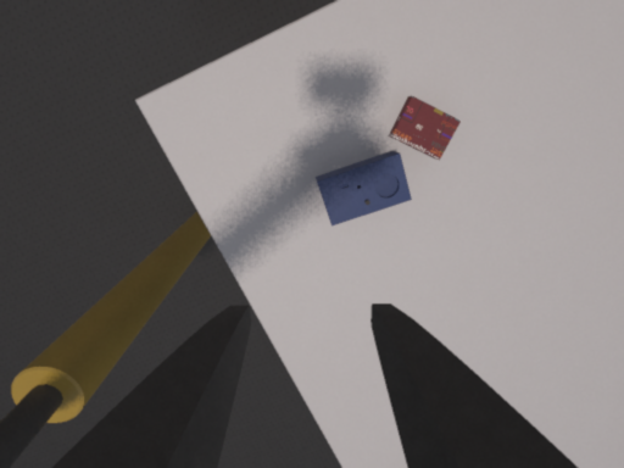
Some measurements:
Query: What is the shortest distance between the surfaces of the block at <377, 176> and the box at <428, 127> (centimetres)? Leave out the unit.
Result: 1.2
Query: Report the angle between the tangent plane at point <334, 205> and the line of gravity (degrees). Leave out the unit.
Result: 90
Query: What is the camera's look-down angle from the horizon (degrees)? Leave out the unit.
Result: 72
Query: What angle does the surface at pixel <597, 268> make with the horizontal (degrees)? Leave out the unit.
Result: 0
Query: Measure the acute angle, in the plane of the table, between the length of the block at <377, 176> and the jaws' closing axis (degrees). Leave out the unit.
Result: 18
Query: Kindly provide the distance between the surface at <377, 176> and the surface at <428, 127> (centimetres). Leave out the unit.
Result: 7.6
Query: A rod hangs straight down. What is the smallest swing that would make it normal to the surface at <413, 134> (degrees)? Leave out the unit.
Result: 0
